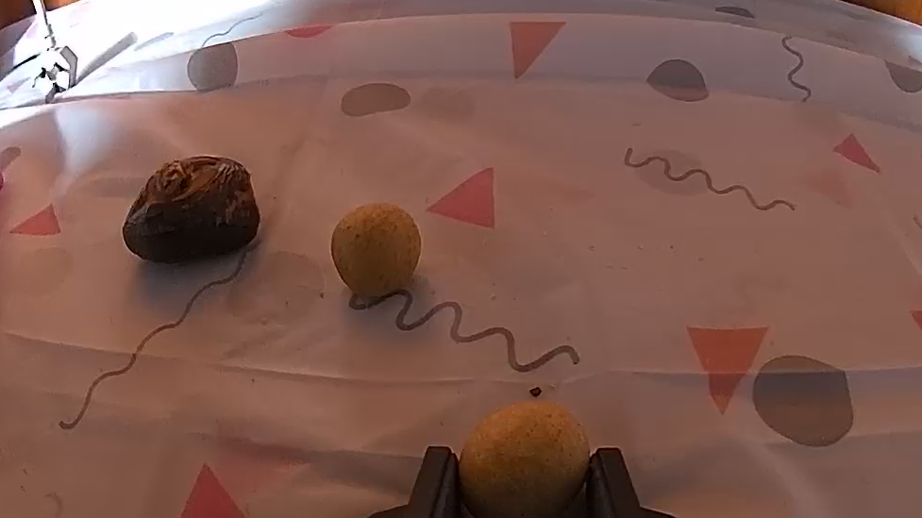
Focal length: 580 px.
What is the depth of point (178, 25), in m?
0.33
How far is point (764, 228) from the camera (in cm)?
19.3
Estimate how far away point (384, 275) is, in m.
0.16
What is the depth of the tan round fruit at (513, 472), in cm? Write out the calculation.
Physical size ≈ 2.9 cm
Opposite edges: (472, 514), (572, 415)
Apparent size = √((572 - 472)² + (514 - 415)²) = 141 px
Depth = focal length × physical size / apparent size = 580 × 2.9 / 141 = 11.9 cm
